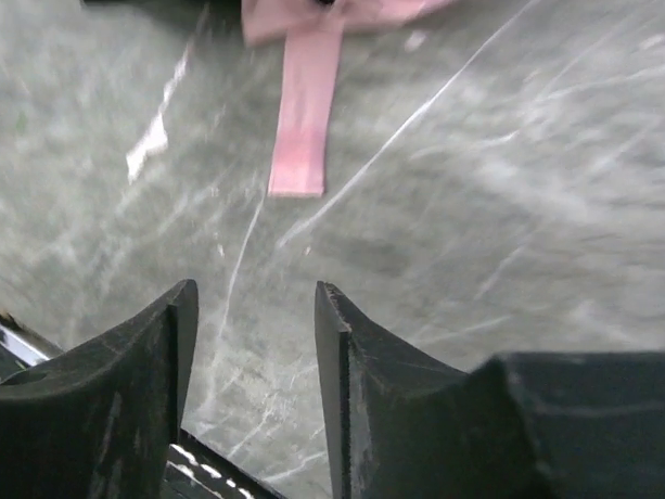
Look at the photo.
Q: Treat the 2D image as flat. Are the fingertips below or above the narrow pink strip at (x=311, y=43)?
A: Below.
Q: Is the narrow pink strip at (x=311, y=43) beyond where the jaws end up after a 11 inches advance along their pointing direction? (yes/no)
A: No.
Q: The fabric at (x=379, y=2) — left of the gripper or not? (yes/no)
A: No.
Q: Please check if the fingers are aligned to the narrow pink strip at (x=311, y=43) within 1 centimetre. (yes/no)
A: No.
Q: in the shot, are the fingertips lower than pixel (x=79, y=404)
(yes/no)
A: No.
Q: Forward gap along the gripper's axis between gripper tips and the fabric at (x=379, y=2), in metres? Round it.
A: 0.13 metres.
